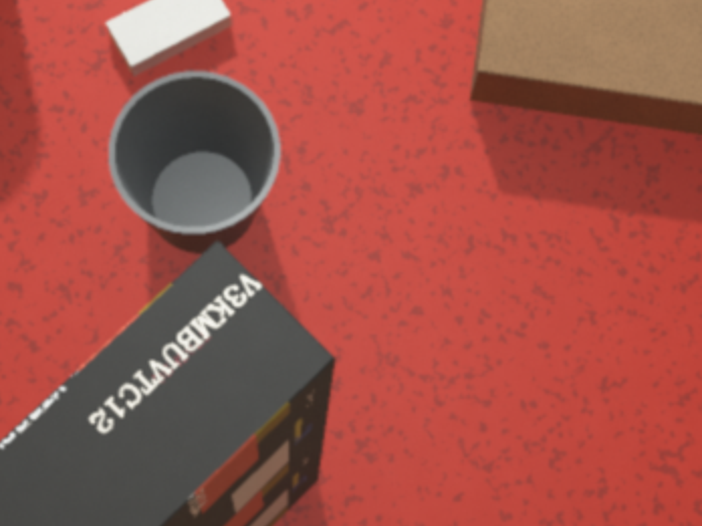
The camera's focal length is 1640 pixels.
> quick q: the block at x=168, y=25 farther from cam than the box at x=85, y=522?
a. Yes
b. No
a.
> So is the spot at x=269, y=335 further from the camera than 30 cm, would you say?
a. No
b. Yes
b.
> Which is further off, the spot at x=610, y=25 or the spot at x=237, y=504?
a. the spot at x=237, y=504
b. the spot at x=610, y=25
b.
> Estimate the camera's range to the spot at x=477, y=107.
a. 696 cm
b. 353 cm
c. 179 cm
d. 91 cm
d.
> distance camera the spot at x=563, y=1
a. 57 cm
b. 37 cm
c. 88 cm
c.
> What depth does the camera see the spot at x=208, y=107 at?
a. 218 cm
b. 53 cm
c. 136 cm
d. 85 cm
d.
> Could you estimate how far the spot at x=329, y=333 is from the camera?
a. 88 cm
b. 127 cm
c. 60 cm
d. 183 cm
a.
